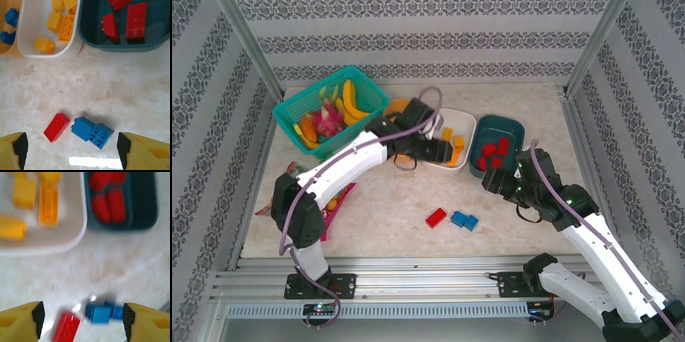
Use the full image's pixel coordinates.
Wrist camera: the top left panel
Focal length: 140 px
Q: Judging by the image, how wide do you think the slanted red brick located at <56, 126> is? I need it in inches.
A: My estimate is 1.4 in.
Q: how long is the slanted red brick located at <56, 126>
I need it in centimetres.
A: It's 6.8 cm long.
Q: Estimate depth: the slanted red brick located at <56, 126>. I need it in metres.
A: Somewhere near 0.318 m.
